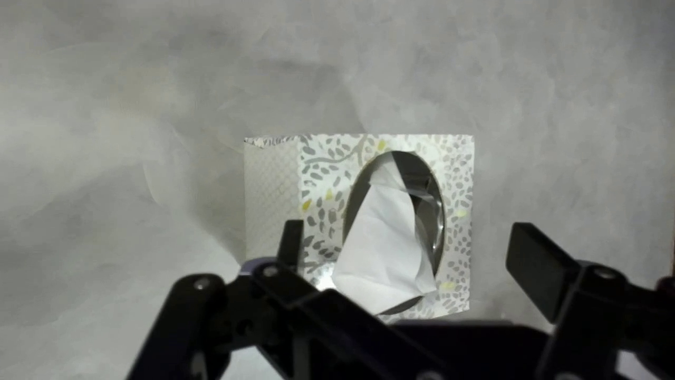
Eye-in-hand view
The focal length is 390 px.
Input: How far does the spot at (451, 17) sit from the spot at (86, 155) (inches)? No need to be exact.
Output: That's roughly 13 inches.
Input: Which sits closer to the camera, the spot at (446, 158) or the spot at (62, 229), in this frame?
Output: The spot at (446, 158), I think.
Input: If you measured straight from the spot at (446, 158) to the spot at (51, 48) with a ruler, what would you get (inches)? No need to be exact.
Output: About 10 inches, straight-line.
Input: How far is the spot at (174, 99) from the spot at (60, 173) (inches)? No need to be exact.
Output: Roughly 3 inches.
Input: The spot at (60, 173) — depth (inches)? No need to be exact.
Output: I'd say 10 inches.
